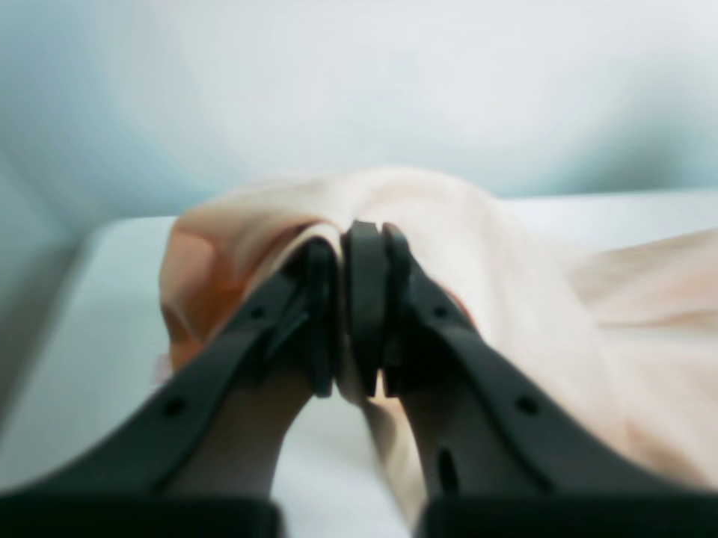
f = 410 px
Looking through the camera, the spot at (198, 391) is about 6.5 centimetres away.
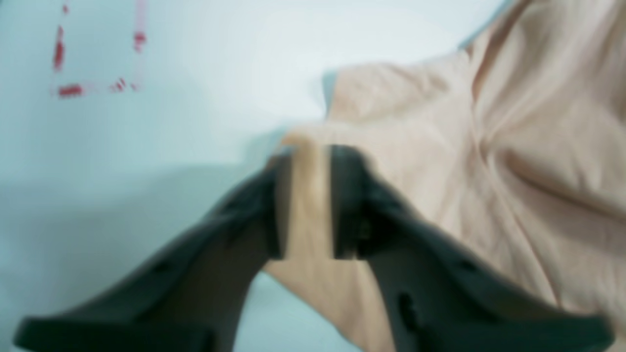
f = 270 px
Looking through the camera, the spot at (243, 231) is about 7.3 centimetres away.
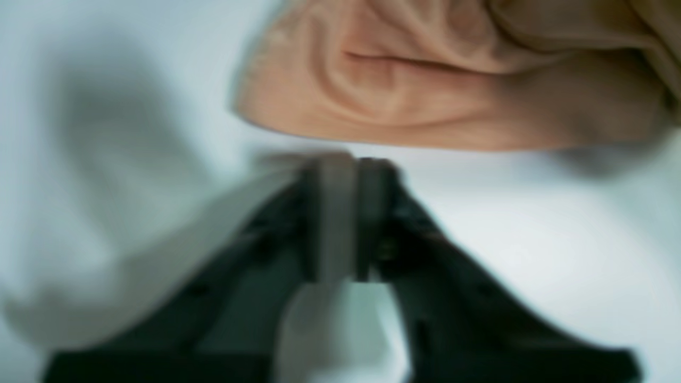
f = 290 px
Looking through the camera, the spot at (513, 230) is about 12.1 centimetres away.
